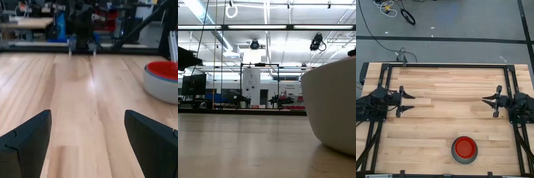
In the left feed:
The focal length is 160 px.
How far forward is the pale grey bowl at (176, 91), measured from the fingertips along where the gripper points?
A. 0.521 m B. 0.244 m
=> B
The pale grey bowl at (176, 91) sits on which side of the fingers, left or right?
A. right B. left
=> A
